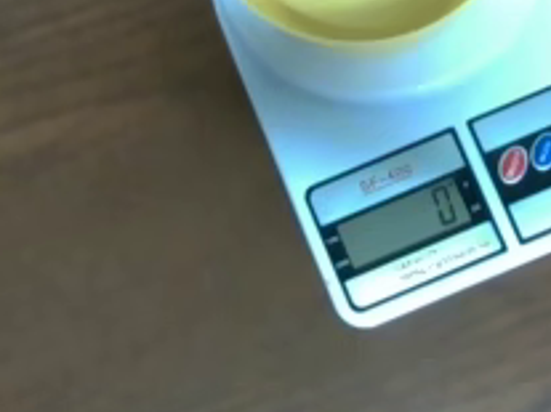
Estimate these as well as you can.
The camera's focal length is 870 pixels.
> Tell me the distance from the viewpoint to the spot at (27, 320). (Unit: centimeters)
From the lens, the spot at (27, 320) is about 39.0 centimeters away.
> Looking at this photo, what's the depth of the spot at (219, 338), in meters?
The spot at (219, 338) sits 0.374 meters from the camera.
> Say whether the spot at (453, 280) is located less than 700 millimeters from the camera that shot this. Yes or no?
yes
